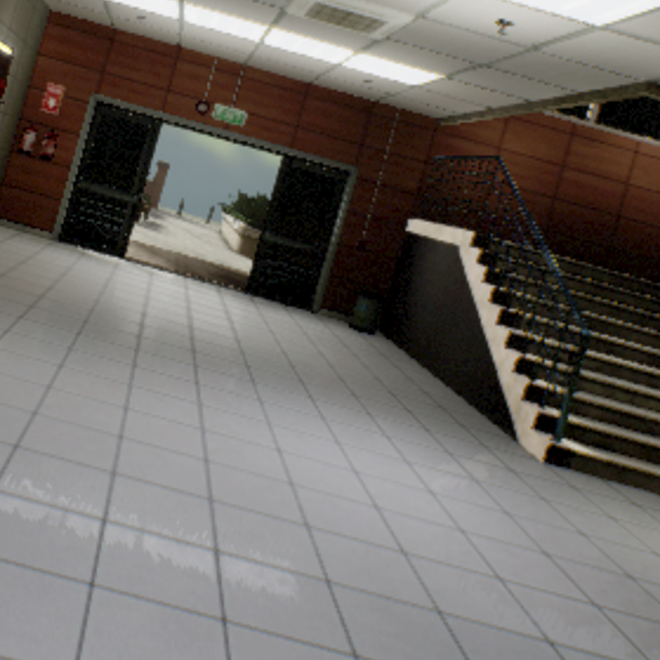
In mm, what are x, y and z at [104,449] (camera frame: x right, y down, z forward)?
(-1212, 617, 4086)

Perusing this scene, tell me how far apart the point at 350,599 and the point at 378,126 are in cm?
877

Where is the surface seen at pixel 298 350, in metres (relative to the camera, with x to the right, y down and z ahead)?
(-0.39, 0.16, 8.46)

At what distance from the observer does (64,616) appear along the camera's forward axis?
266 centimetres

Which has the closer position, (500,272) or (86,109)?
(500,272)

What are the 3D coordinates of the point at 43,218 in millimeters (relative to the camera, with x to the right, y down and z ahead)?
(-4213, -1611, 10513)

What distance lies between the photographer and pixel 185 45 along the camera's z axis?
10218 millimetres

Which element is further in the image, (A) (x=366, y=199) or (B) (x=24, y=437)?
(A) (x=366, y=199)

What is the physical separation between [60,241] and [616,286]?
289 inches

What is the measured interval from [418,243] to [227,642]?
8.91 meters

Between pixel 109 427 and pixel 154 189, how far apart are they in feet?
101

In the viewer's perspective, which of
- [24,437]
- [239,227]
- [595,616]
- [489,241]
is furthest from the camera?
[239,227]

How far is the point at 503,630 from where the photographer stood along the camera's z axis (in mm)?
3822

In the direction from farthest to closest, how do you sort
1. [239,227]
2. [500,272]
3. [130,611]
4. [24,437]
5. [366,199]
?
[239,227] → [366,199] → [500,272] → [24,437] → [130,611]

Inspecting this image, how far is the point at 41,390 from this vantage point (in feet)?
15.0

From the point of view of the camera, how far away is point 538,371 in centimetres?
794

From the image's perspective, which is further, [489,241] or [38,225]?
[38,225]

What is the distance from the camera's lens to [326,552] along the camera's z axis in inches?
153

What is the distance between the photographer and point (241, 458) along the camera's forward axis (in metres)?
4.69

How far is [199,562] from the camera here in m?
3.35

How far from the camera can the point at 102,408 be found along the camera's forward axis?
15.2 feet

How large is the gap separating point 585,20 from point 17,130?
7983 mm

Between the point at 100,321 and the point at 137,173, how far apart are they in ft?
15.7
